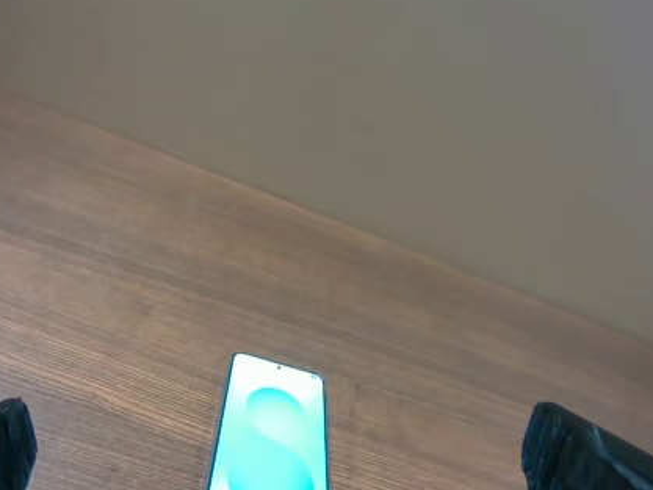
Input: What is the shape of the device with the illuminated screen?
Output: Rectangular with rounded corners
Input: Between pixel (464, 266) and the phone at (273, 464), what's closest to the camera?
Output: phone at (273, 464)
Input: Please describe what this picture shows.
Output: A smartphone with its screen lit lies on a brown wooden surface beside a plain grey area, with dark gripper fingers visible at the lower left and right edges.
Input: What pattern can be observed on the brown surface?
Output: The brown surface has a streaked wood-grain pattern.
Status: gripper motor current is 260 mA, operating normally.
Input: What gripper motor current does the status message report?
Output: 260 mA
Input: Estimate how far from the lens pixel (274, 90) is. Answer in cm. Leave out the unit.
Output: 57
